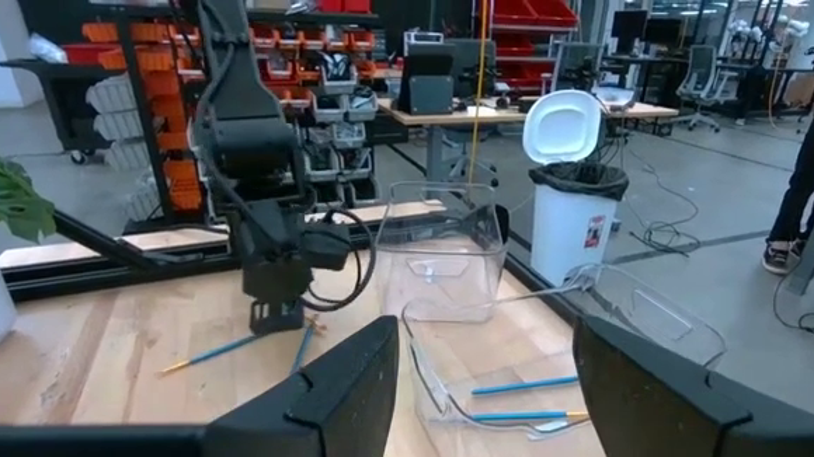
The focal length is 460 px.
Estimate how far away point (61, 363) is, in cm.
49.0
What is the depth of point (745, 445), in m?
0.05
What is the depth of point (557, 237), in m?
2.20
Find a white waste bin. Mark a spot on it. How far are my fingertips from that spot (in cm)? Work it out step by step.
Where the fingertips would meet: pixel (486, 331), depth ≈ 10.9 cm
White waste bin: pixel (574, 205), depth ≈ 208.0 cm
Forward = object depth − fingertip depth = 208.0 − 10.9 = 197.1 cm
Right of the fingertips ≈ 59.8 cm
Down from the fingertips ≈ -24.4 cm
Distance = √(forward² + right² + down²) = √(197.1² + 59.8² + (-24.4)²) = 207.4 cm
